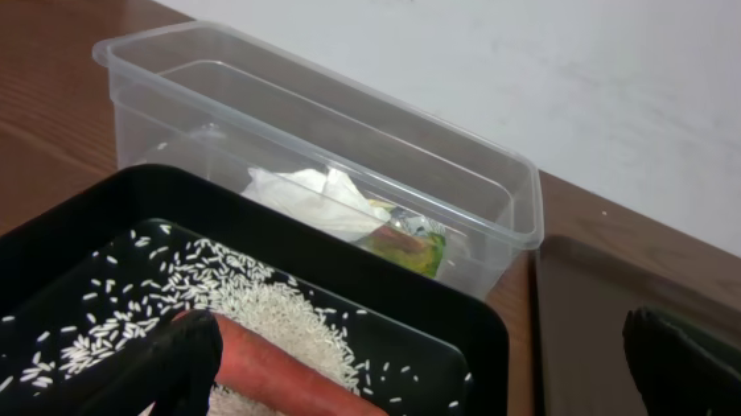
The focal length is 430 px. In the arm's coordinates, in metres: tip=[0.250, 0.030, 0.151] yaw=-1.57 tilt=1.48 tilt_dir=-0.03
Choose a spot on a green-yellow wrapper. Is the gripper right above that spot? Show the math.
Green-yellow wrapper: at (411, 247)
Where the gripper would land: below the picture
Offset right in the picture ≈ 0.039 m
Offset up in the picture ≈ 0.178 m
Picture right, in the arm's axes = (cos(yaw), sin(yaw)) = (cos(-1.57), sin(-1.57)) = (0.001, -1.000)
Picture up, in the arm's axes = (-sin(yaw), cos(yaw)) = (1.000, 0.001)
Move = offset right × picture right + offset up × picture up = 0.039 × (0.001, -1.000) + 0.178 × (1.000, 0.001) = (0.178, -0.039) m
Target = tip + move = (0.250, 0.030) + (0.178, -0.039) = (0.428, -0.009) m
Distance to move = √(0.178² + (-0.039)²) = 0.182 m
Lined up (within 0.02 m)? 0.182 ≥ 0.02, so no
